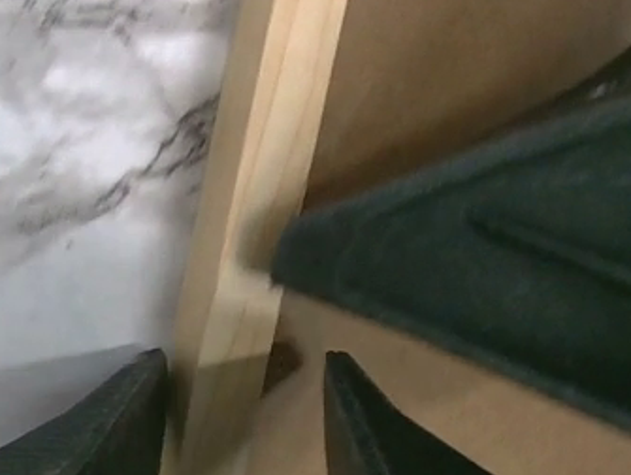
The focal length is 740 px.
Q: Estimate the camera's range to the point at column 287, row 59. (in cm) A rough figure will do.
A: 13 centimetres
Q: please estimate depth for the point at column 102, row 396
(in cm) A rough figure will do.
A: 11 centimetres
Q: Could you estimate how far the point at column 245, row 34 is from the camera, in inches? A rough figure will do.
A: 5 inches
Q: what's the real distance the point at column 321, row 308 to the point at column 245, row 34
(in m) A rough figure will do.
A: 0.06 metres
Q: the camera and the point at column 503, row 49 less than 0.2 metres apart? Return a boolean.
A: true
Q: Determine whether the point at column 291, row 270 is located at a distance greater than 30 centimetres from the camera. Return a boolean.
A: false
